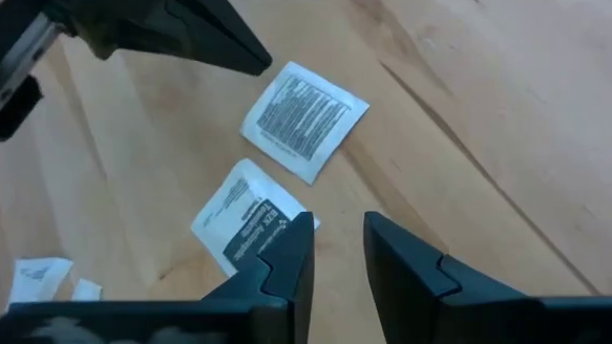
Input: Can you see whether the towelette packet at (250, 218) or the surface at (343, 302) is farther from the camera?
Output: The towelette packet at (250, 218).
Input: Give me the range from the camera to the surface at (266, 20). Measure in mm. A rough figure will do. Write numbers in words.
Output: Two hundred twelve millimetres.
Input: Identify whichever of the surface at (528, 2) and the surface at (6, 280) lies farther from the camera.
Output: The surface at (6, 280).
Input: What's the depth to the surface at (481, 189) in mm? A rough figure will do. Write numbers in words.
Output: One hundred forty-four millimetres.
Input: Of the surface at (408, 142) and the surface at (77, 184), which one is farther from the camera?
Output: The surface at (77, 184).
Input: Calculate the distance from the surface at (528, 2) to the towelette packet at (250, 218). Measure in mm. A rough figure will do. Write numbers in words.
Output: One hundred seventy-one millimetres.
